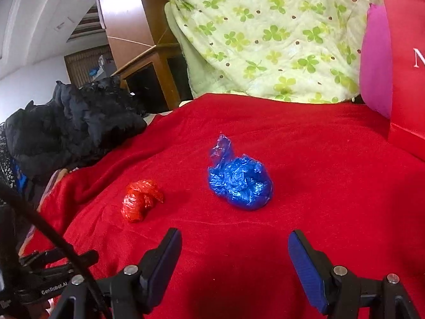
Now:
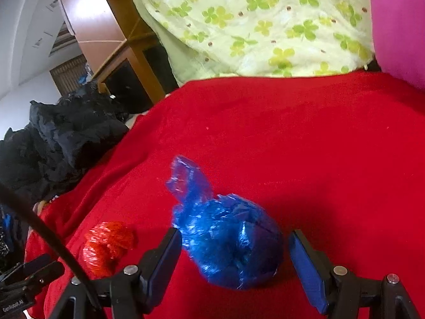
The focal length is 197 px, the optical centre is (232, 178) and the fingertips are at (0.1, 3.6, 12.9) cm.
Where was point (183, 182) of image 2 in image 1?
[221, 150]
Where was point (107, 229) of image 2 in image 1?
[148, 183]
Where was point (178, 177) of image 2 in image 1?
[220, 145]
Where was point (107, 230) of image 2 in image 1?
[148, 184]
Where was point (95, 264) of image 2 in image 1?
[133, 208]
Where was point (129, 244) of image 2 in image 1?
[160, 198]
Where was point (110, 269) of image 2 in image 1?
[142, 215]
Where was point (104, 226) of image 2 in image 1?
[145, 181]
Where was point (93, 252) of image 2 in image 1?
[134, 198]
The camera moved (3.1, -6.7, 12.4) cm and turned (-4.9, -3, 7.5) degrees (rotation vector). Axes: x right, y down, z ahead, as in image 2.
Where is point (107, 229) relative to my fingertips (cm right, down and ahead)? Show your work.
Match in image 1: (148, 183)
Lens distortion: too large to triangulate
Depth ≈ 21.4 cm
Right of the camera ≈ -16.4 cm
Down from the camera ≈ 6.7 cm
From the fingertips = (right, down, depth) - fingertips = (-16.4, 6.7, 21.4) - (0.1, 3.6, 12.9) = (-16.5, 3.1, 8.5) cm
Between the fingers? no
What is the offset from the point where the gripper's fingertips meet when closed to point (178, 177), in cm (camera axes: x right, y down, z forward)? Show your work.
Match in image 1: (220, 145)
Lens distortion: small
With the camera's turn undone = (220, 145) rotated by (4.9, 3, -7.5) degrees = (225, 129)
Shift in y = 129 - 177 = -48 px
Pixels from centre = 129 - 178 = -49 px
Depth = (focal length · move down - pixels from centre · move ahead) / shift = (197 · (-6.7) - (-49) · 12.4) / (-48) = (-1319.9 - (-607.6)) / (-48) = -712.3 / (-48) = 14.8 cm
Right of the camera = (x - centre x) · depth / focal length = (178 - 232) · 14.8 / 197 = -4.1 cm
Down from the camera = (y - centre y) · depth / focal length = (177 - 178) · 14.8 / 197 = -0.1 cm
From the fingertips = (right, down, depth) - fingertips = (-4.1, -0.1, 14.8) - (0.1, 3.6, 12.9) = (-4.2, -3.7, 1.9) cm
Between the fingers? no
